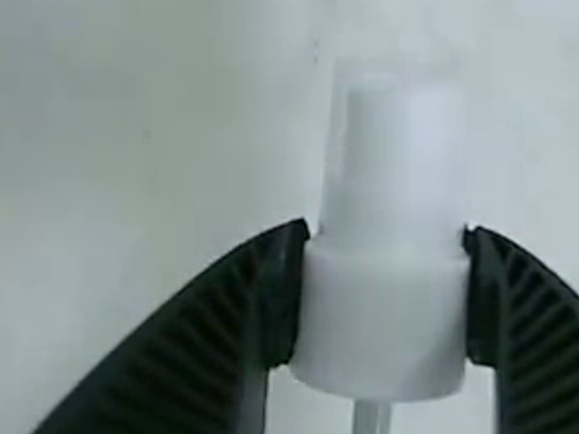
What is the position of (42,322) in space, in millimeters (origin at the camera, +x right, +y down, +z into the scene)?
(-49, 21, 191)

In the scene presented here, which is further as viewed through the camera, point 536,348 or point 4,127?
point 4,127

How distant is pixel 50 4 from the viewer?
17.4 cm

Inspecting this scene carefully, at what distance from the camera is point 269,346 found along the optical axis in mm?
122

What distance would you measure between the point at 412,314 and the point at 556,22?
78 millimetres

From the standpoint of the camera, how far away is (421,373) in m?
0.126

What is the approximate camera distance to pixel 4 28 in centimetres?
17.6

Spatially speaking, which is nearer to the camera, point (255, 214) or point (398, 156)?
point (398, 156)

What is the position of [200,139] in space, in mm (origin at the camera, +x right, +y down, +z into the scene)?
(-17, -15, 179)

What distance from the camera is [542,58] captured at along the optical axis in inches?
6.78

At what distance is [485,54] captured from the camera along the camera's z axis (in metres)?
0.173

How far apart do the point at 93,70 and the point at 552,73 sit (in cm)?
9.0

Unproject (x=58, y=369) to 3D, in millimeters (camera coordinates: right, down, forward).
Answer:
(-46, 31, 193)

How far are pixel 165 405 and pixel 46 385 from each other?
101 mm

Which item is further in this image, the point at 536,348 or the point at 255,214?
the point at 255,214

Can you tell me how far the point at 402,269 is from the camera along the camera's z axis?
125 millimetres

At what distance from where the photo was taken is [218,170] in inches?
7.12

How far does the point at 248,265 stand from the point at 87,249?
0.221ft

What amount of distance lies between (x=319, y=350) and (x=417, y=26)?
0.243 feet

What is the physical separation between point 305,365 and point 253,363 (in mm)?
18

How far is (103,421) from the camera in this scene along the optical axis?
3.90 inches
